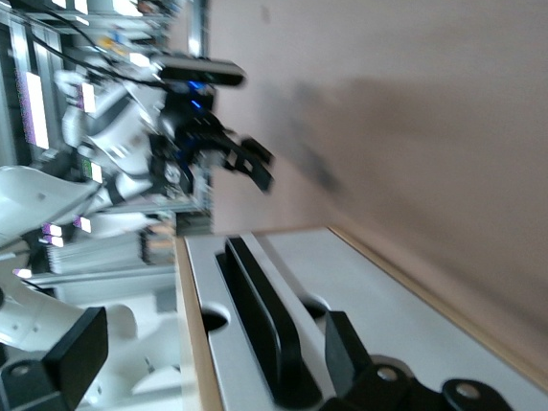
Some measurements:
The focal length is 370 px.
How much more must the gripper move forward for its fingers to be level with the handle @ (262, 325) in meters? 0.082 meters
Determine if the handle @ (262, 325) is positioned left of the end effector. no
In the gripper's own coordinates, how far up or down is the handle @ (262, 325) from its approach axis in meters? down 0.047 meters
